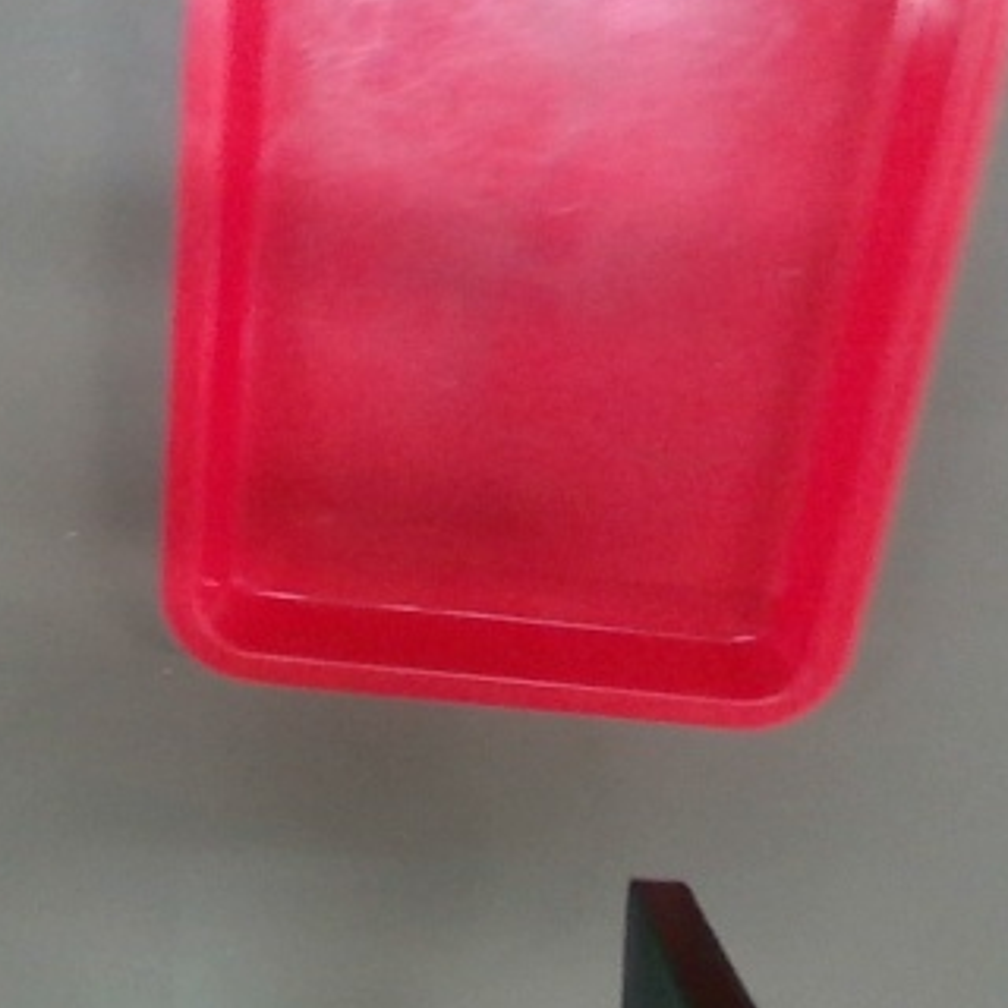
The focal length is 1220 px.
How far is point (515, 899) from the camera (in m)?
0.542
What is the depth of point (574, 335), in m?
0.453
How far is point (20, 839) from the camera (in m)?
0.540
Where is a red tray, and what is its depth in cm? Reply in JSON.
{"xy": [600, 48], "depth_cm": 41.9}
